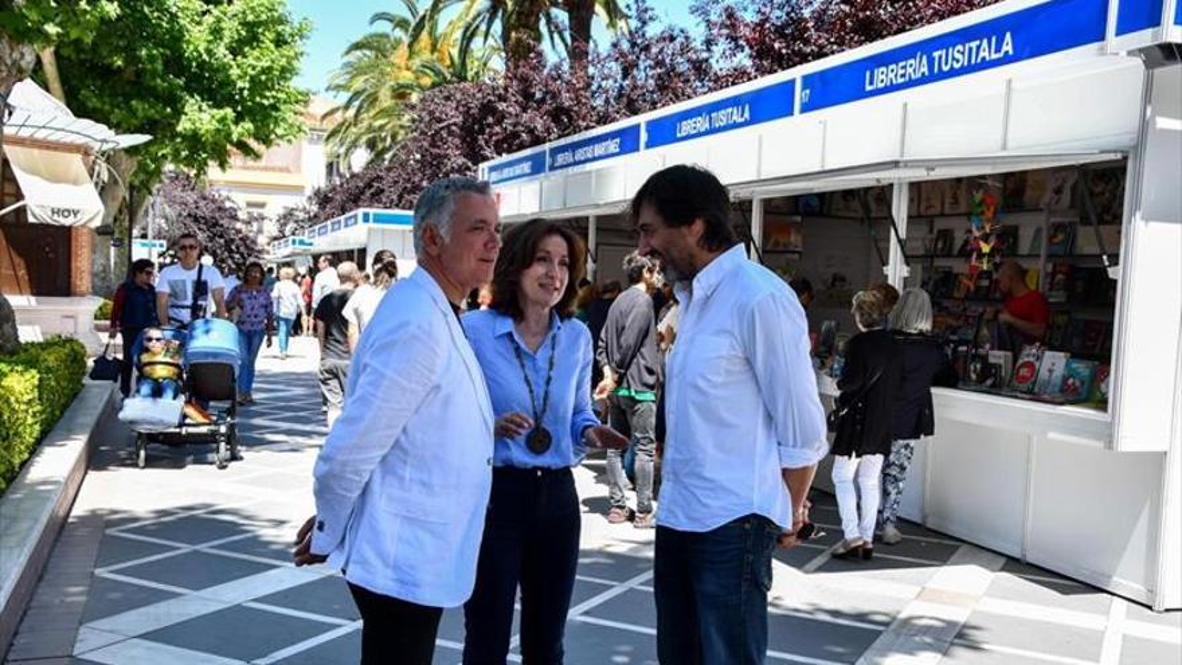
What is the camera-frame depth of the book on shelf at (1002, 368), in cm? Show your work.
Edge pixels: (999, 349), (1004, 386)
Physical span across the view ~ 25.1 cm
Span in pixels = sqrt((1004 - 999)**2 + (386 - 349)**2) = 37 px
Focal length ~ 1000 px
Depth = focal length * physical span / span in pixels = 1000 * 25.1 / 37 = 678.4 cm
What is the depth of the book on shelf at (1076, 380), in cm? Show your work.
Edge pixels: (1082, 359), (1074, 403)
Physical span across the view ~ 26.8 cm
Span in pixels = sqrt((1082 - 1074)**2 + (403 - 359)**2) = 45 px
Depth = focal length * physical span / span in pixels = 1000 * 26.8 / 45 = 595.6 cm
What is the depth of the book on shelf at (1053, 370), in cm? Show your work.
Edge pixels: (1057, 351), (1045, 396)
Physical span across the view ~ 28.9 cm
Span in pixels = sqrt((1057 - 1045)**2 + (396 - 351)**2) = 47 px
Depth = focal length * physical span / span in pixels = 1000 * 28.9 / 47 = 614.9 cm
